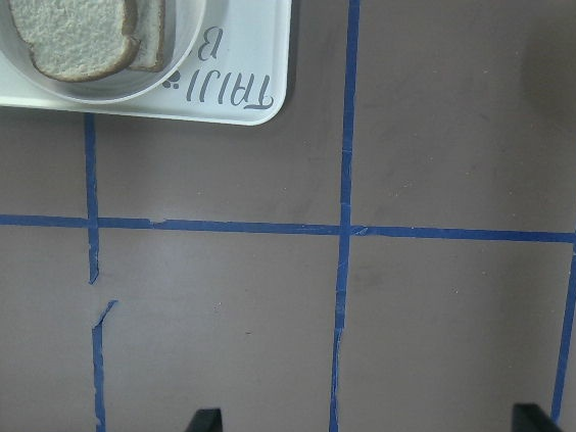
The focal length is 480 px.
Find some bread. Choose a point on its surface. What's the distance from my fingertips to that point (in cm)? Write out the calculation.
Where the fingertips would meet: at (363, 416), depth ≈ 16.0 cm
Bread: at (80, 40), depth ≈ 39.9 cm
Forward = object depth - fingertip depth = 39.9 - 16.0 = 23.9 cm
Right of the fingertips ≈ -22.2 cm
Down from the fingertips ≈ -23.1 cm
Distance = sqrt(forward^2 + right^2 + down^2) = sqrt(23.9^2 + (-22.2)^2 + (-23.1)^2) = 40.0 cm
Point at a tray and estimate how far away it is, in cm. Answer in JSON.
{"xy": [230, 82], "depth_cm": 44.0}
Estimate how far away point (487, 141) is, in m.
0.457
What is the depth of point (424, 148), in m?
0.457
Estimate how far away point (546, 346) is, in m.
0.496
